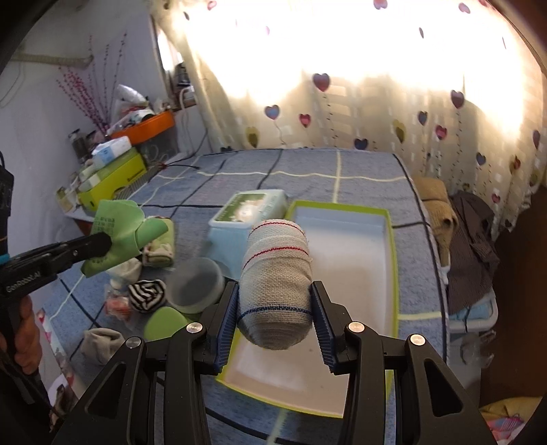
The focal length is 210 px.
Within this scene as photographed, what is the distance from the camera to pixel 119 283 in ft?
0.882

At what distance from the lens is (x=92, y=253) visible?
0.130 meters

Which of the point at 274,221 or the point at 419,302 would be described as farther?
the point at 419,302

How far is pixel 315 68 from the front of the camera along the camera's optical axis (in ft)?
1.600

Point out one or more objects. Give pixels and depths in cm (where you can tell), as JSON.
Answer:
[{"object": "rolled bandage", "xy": [277, 274], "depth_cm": 10.8}, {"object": "white tray", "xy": [359, 260], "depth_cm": 27.1}, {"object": "clear tub", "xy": [195, 280]}, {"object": "wipes pack", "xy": [246, 219], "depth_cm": 25.9}]

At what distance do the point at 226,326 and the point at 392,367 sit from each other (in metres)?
0.073

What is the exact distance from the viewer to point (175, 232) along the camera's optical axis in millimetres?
383

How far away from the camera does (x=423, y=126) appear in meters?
0.438

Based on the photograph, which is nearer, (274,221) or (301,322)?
(301,322)

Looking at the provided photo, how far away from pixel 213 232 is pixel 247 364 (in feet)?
0.526

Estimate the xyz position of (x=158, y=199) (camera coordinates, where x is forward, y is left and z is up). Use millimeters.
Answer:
(505, 310, 89)

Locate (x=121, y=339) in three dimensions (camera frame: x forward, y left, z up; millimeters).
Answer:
(198, 199, -141)

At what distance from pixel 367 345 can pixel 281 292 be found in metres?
0.049

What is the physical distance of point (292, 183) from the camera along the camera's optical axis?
1.446 ft

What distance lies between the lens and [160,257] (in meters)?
0.305

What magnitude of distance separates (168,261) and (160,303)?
8.2 cm

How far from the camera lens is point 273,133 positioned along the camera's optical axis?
603 mm
